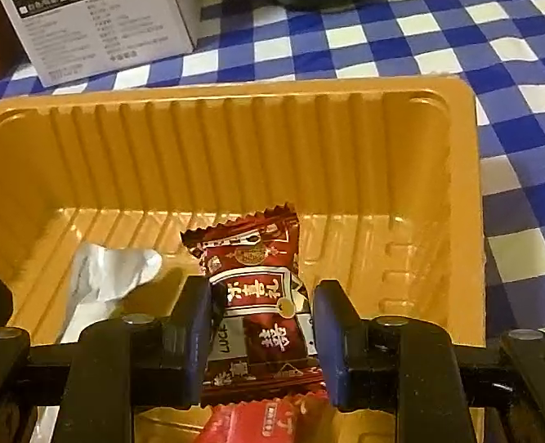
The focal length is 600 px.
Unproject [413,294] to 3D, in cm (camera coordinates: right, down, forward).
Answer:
(6.1, 3.3, 26.3)

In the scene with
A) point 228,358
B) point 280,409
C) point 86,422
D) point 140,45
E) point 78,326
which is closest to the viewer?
point 86,422

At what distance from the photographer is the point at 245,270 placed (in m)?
0.152

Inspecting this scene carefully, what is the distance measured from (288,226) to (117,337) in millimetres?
76

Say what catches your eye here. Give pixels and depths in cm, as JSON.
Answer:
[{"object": "dark red snack packet", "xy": [256, 294], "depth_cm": 14.6}, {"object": "tray", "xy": [183, 139], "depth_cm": 30.7}]

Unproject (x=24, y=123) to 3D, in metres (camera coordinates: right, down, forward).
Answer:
(-0.143, -0.054, 0.329)

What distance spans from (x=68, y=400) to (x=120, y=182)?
271mm

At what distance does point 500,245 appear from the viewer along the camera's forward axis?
0.277 metres

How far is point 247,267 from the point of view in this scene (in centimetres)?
15.3

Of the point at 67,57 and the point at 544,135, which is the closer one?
the point at 544,135

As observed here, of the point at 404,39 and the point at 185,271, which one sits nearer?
the point at 185,271

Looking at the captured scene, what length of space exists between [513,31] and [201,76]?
0.749 ft

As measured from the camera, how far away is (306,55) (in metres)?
0.421

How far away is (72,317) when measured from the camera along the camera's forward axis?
0.263 metres

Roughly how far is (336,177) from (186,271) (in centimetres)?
8.7

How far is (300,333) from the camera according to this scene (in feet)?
0.462

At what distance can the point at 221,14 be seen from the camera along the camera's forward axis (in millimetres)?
490

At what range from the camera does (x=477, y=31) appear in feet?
1.326
